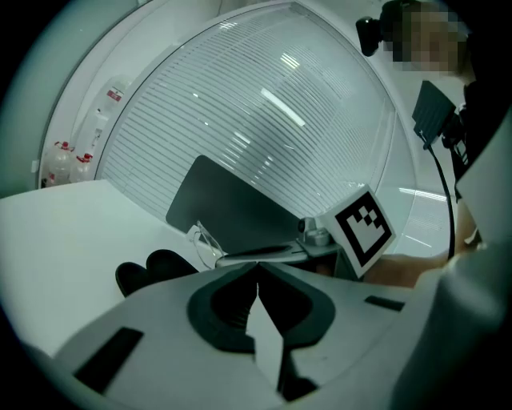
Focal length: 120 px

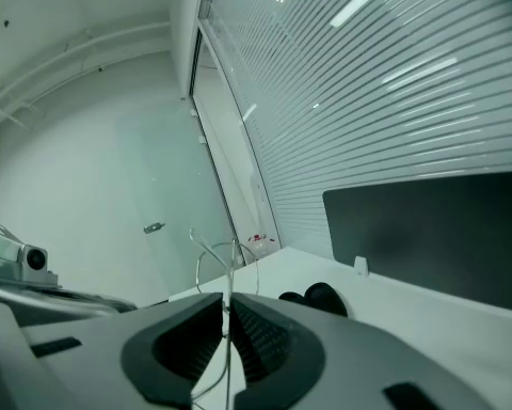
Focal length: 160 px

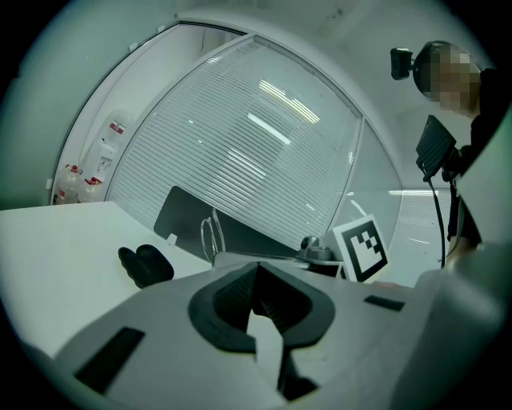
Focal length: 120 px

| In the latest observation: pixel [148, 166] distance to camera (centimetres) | 43.6 |
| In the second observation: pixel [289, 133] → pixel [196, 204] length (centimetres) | 122.3 |
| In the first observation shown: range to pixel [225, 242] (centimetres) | 37.9 |
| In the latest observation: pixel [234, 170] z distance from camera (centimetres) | 53.7 |
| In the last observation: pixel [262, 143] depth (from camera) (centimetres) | 56.5 |
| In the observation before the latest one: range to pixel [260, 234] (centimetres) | 196.9 |
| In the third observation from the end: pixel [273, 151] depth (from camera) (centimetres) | 38.1 |
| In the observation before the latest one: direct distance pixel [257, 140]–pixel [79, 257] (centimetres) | 205.4 |
